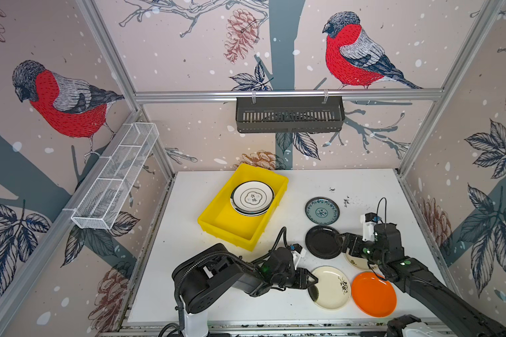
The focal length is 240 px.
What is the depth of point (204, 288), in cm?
48.0
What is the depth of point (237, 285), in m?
0.522
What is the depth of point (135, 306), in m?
0.833
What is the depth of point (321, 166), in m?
1.272
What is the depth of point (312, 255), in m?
0.940
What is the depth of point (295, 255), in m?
0.851
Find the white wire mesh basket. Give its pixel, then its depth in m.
(133, 145), 0.911 m
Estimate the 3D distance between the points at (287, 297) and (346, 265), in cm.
25.6
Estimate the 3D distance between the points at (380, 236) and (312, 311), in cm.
36.5
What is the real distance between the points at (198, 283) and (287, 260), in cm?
30.9
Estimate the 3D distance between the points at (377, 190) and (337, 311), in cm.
62.6
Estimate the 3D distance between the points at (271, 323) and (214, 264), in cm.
39.5
